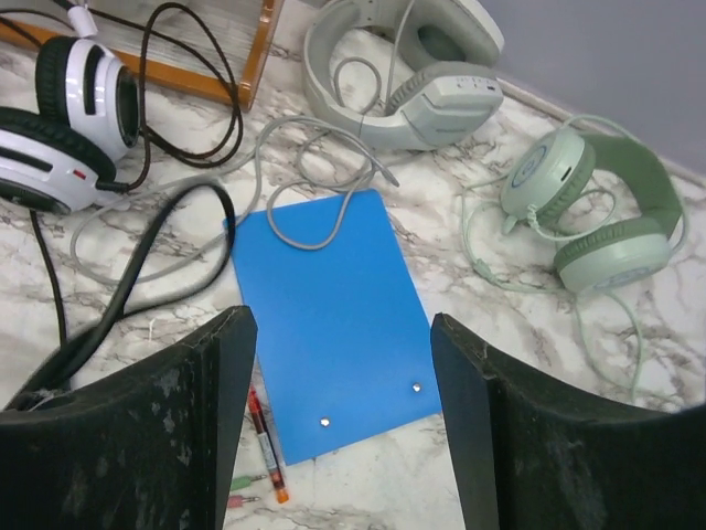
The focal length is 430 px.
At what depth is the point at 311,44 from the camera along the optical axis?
1.446ft

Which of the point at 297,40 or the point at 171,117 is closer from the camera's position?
the point at 171,117

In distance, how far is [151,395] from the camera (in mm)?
82

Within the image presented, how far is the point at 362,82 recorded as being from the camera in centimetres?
48.8

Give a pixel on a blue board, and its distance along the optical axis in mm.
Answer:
(331, 320), 397 mm

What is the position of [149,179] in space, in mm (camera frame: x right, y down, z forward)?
(-196, -84, 407)

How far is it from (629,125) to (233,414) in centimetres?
60.6

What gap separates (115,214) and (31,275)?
0.08m

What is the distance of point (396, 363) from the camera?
39.4 cm

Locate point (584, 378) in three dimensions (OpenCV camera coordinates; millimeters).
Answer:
(241, 116, 453)

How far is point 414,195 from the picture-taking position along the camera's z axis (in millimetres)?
464

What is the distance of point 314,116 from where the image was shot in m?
0.46

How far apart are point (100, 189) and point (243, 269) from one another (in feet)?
0.43

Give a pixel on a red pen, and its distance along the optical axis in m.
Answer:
[266, 443], 0.363 m

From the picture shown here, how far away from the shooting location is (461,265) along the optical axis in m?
0.46

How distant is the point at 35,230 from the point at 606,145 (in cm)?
58.8

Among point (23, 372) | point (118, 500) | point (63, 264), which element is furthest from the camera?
point (63, 264)

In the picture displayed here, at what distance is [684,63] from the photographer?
45.2cm

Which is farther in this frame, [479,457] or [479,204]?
[479,204]
